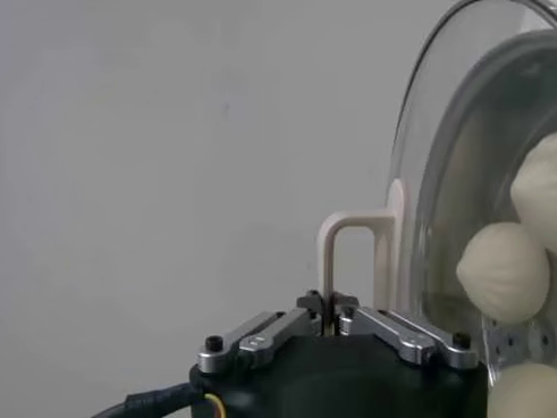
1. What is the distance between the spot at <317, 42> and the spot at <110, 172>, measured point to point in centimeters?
35.6
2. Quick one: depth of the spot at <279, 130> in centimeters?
54.8
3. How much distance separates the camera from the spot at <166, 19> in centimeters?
54.2
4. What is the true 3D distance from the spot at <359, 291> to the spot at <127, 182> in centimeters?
38.5
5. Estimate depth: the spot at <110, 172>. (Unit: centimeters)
57.1
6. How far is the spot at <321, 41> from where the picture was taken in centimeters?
52.9
